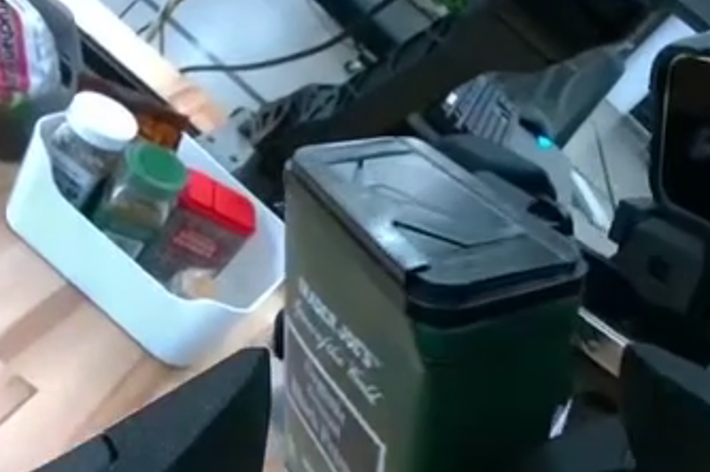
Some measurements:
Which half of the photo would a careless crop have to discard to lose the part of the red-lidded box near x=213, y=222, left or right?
left
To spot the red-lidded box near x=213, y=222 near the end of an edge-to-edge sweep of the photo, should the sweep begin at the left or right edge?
right
